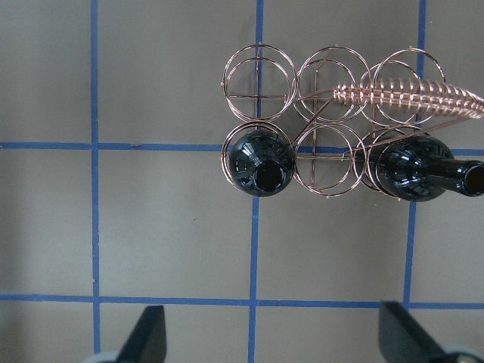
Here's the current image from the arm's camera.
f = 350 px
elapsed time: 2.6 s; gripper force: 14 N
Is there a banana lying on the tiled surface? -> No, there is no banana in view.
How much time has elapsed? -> The elapsed time is 2.6 s.
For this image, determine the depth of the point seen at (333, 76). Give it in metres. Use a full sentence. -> In this image, the depth of the point seen at (333, 76) is roughly 0.520 m.
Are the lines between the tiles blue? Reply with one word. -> Yes
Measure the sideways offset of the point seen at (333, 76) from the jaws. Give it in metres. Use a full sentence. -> In the left-right direction, the point seen at (333, 76) is displaced from the claw by 0.119 m to the right.
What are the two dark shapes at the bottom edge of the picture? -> Gripper fingers
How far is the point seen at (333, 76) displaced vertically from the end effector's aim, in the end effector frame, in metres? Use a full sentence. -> The gripper-frame vertical offset from the gripper line to the point seen at (333, 76) comes out to 0.172 m up.
